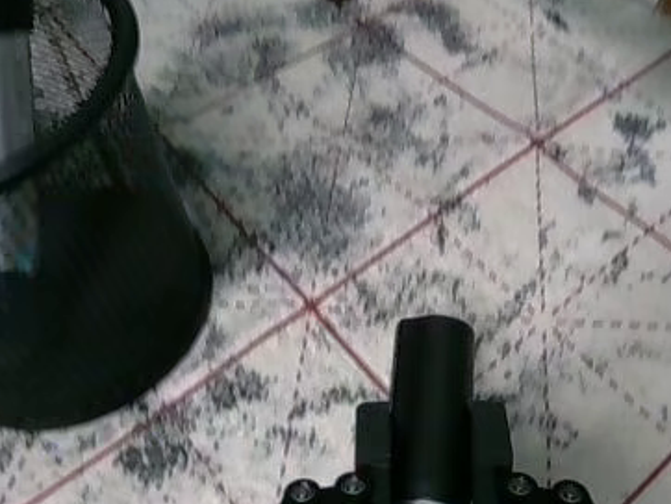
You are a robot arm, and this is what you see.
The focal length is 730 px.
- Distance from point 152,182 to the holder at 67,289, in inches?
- 1.3 in
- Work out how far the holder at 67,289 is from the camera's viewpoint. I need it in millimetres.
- 172 mm
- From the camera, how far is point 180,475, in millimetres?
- 202 mm
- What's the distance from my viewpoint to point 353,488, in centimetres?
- 14.0 cm
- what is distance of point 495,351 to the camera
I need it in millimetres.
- 213 mm
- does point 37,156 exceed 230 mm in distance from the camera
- no
